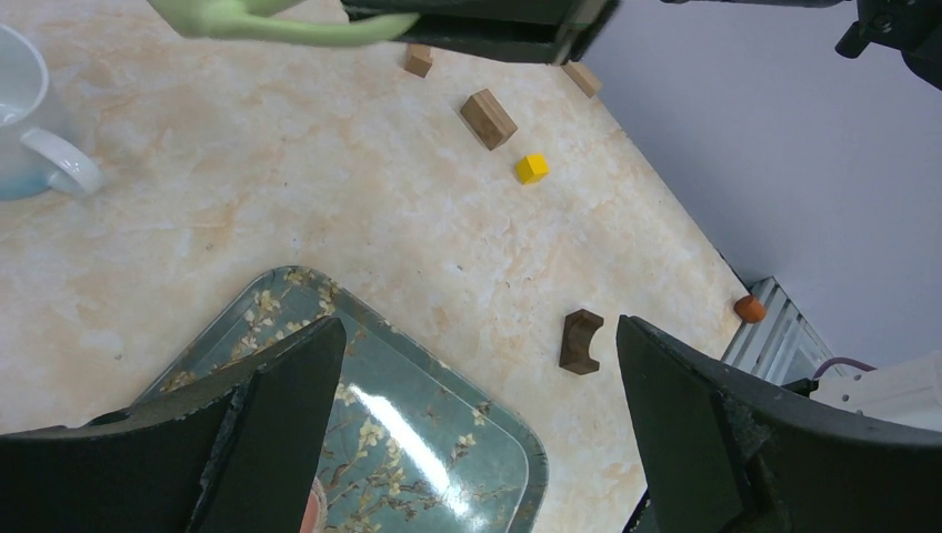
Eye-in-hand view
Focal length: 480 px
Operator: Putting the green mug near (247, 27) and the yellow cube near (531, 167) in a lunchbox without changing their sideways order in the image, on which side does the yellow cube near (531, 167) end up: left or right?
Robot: right
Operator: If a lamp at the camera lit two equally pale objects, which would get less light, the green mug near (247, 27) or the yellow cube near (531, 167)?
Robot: the yellow cube
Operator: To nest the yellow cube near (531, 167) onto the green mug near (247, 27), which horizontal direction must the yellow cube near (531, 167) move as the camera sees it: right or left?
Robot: left
